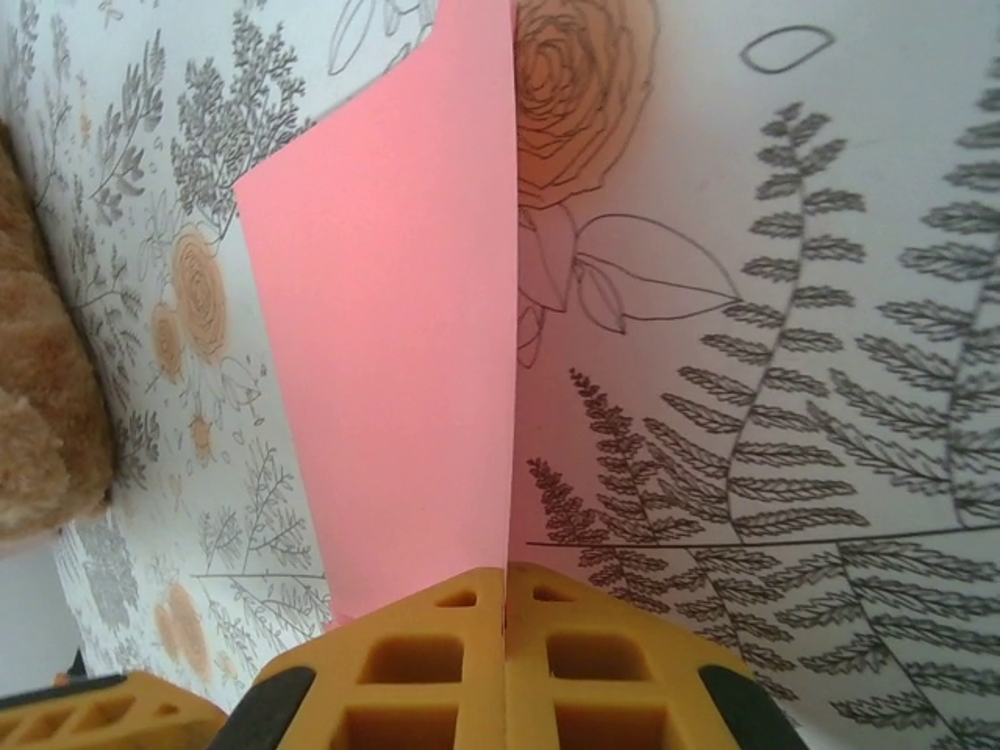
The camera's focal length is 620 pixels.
Give the distance from the end effector fingertips to the paper at pixel (380,222).
7.4 centimeters
Question for the scene: gripper goes 6 centimeters ahead in its facing direction — is the brown teddy bear still beyond it? Reply YES or NO.
YES
Which way, and how far, should the hand shift sideways to be centered on the brown teddy bear?
left: 18.1 centimeters
